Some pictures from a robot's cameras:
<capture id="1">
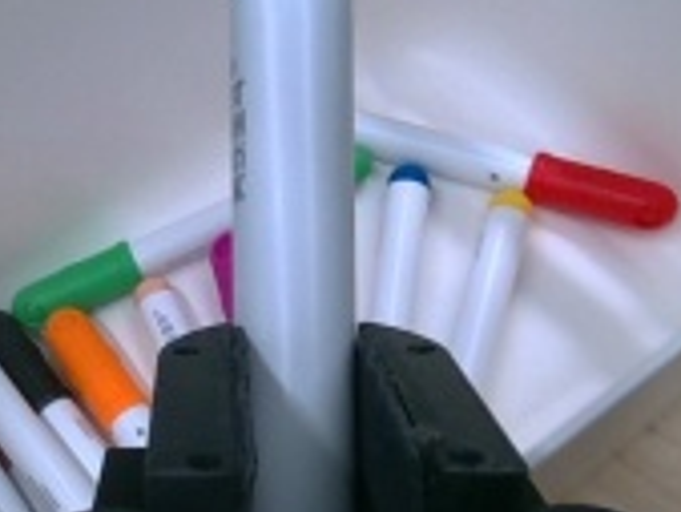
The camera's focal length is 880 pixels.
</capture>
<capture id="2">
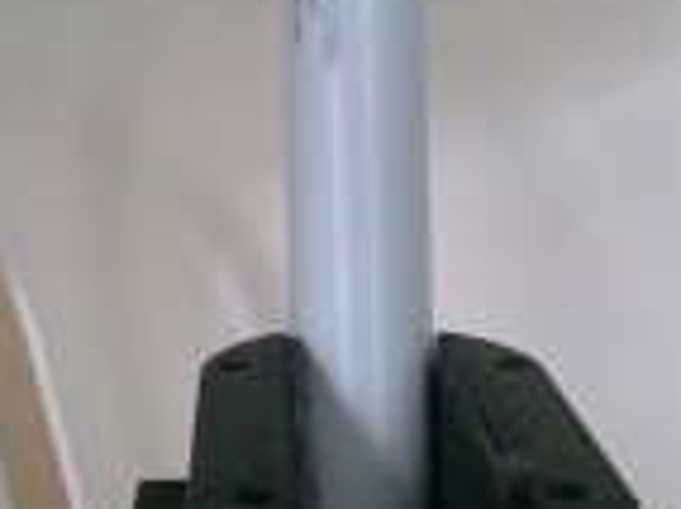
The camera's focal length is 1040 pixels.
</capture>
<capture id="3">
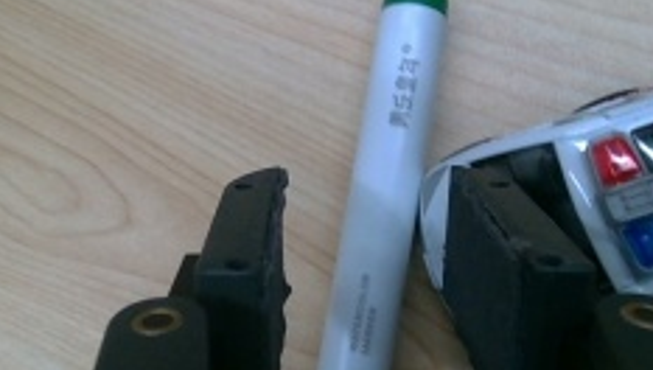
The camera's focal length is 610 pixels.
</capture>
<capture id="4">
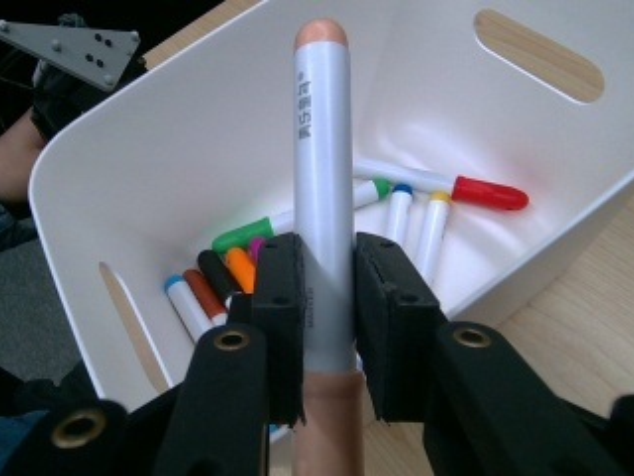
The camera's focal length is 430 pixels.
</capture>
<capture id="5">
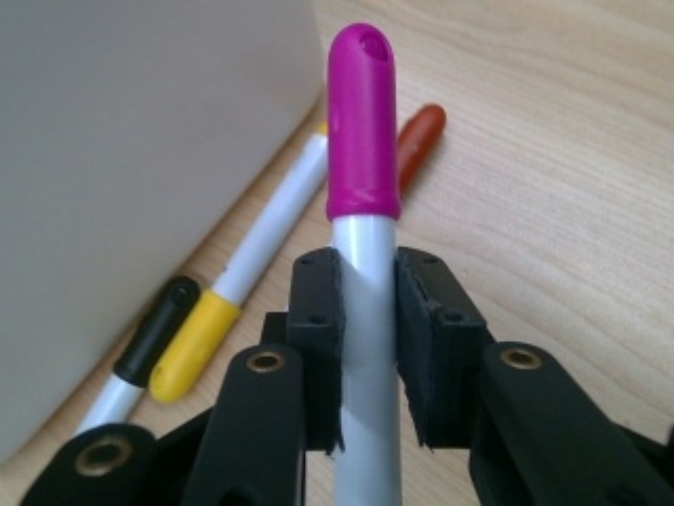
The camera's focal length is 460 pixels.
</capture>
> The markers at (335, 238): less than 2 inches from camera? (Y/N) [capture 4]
N.
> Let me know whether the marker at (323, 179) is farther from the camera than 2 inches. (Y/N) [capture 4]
Y.
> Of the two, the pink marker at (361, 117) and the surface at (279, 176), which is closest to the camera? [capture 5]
The pink marker at (361, 117).
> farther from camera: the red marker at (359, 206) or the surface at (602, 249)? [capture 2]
The surface at (602, 249).
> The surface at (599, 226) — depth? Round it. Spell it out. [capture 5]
Seven inches.
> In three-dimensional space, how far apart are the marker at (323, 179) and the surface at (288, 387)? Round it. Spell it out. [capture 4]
Two inches.
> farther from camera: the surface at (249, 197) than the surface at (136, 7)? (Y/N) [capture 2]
Y.
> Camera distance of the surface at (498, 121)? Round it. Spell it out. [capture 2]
Ten inches.
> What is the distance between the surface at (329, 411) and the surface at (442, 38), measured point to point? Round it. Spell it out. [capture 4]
Ten inches.
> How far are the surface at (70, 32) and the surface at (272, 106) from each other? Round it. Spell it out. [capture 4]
Five inches.
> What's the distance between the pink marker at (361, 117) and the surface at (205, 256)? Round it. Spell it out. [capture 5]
Five inches.
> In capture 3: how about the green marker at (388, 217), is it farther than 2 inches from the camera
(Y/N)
Y.
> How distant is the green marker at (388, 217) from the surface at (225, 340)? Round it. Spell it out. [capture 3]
Two inches.
